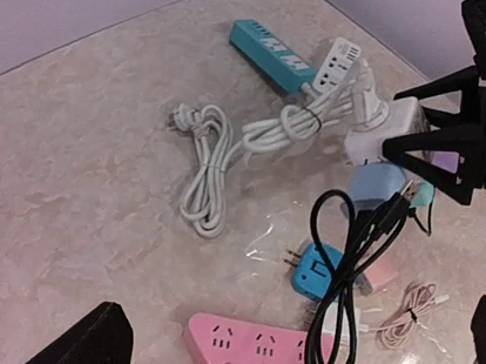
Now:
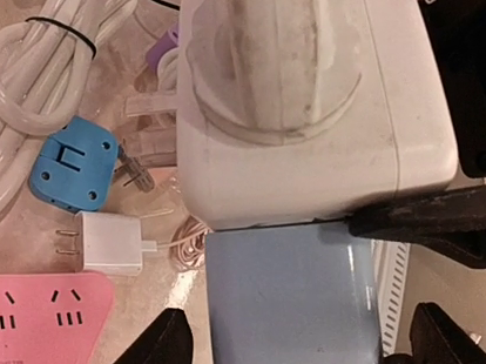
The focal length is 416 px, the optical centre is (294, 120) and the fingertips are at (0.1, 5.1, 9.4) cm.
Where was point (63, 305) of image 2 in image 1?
[304, 350]
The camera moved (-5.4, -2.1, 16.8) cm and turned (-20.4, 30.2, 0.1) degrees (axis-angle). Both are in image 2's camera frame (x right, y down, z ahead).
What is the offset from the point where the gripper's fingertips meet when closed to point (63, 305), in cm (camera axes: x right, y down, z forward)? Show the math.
Match in image 1: (304, 350)
Lens distortion: large, but it mostly cancels out here
With the camera's turn undone = (304, 350) rotated by (20.4, -30.2, -0.1) degrees = (77, 197)
Disparity in y = 197 - 305 = -108 px
Pixels from centre = 197 - 120 = 77 px
Depth = (focal length * move down - pixels from centre * move ahead) / disparity = (416 * (-2.1) - 77 * 16.8) / (-108) = (-873.6 - 1293.6) / (-108) = -2167.2 / (-108) = 20.1 cm
Right of the camera ~ -13.6 cm
Down from the camera ~ 10.9 cm
Offset = (right, down, depth) - fingertips = (-13.6, 10.9, 20.1) - (0.1, 5.1, 9.4) = (-13.7, 5.8, 10.7) cm
Between the fingers? no
